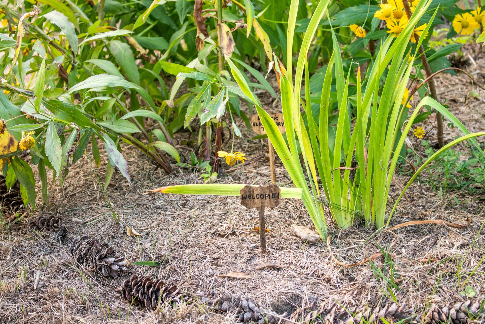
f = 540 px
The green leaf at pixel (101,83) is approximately 2.8 centimetres in width.
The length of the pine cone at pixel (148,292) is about 12.7 centimetres.
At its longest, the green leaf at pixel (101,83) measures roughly 14.2 centimetres.
